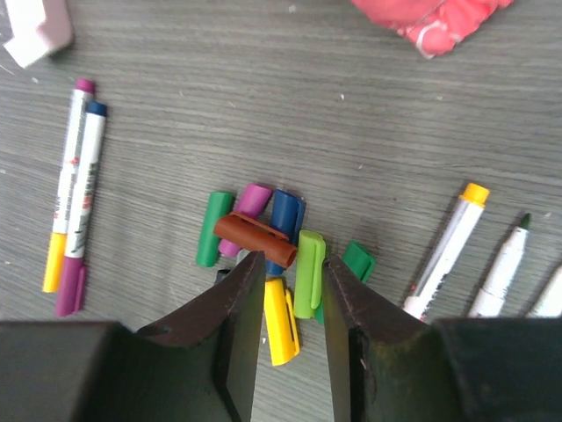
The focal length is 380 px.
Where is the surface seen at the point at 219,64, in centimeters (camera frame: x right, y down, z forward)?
(-3.3, -8.0, 21.0)

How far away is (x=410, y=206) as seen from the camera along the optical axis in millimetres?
169

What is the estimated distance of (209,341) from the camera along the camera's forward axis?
0.061 metres

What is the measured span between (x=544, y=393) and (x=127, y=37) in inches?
10.51

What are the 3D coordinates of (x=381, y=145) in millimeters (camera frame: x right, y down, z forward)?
(47, -30, 174)

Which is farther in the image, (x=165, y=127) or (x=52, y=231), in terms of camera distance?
(x=52, y=231)

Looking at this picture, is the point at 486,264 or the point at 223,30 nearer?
the point at 486,264

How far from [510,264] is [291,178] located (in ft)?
0.345

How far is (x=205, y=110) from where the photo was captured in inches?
8.44

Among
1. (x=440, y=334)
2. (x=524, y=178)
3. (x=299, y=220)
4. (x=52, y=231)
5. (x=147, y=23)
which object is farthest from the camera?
(x=52, y=231)

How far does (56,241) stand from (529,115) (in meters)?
0.274

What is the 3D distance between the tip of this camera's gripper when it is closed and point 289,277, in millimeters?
47

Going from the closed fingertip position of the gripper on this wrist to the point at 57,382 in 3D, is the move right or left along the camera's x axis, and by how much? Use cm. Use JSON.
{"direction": "left", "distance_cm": 2.3}

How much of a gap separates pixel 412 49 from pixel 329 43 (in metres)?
0.040

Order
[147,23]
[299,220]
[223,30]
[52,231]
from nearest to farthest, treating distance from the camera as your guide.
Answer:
[299,220], [223,30], [147,23], [52,231]

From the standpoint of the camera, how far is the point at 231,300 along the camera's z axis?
0.307ft

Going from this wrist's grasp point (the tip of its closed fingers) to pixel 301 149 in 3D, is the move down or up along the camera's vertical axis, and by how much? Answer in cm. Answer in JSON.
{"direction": "up", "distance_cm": 5.0}

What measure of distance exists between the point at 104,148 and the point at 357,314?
219 millimetres

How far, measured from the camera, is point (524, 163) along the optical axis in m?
0.150

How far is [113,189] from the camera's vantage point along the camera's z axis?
0.244m

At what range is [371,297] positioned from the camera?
0.308 feet

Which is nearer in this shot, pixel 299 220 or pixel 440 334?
pixel 440 334

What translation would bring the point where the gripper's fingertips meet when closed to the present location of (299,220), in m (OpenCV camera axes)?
(0.006, -0.015, 0.039)

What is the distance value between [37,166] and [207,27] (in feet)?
0.528

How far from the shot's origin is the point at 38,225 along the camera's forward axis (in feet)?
0.902

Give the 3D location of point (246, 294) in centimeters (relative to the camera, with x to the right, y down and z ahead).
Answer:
(-0.9, 2.2, 9.8)

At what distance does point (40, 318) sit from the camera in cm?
27.6
